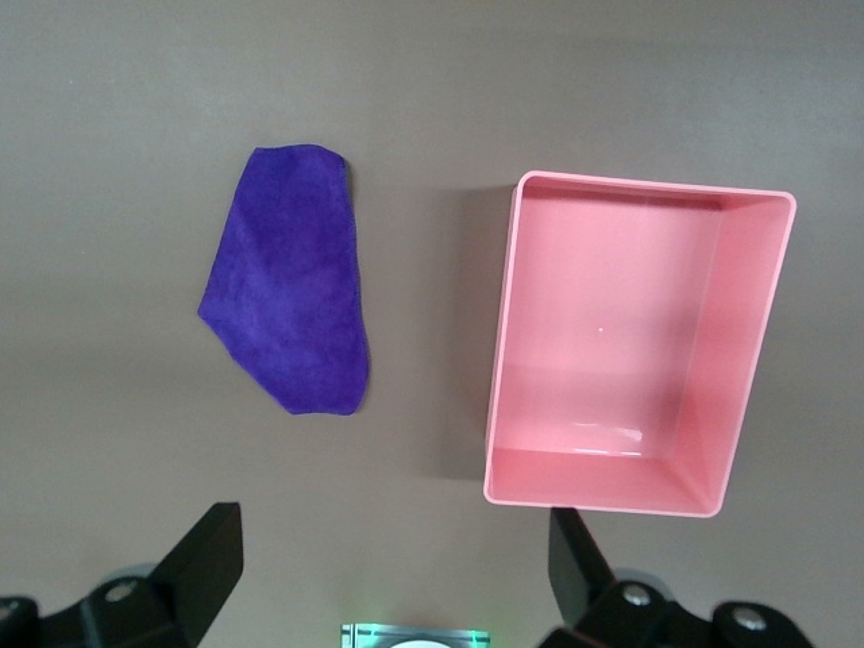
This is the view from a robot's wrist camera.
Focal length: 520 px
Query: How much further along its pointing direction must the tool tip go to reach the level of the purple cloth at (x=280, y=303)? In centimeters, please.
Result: 40.5
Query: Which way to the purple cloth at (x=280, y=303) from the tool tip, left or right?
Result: left
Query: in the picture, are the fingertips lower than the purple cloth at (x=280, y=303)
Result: yes
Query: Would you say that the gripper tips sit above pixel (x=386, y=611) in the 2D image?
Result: yes
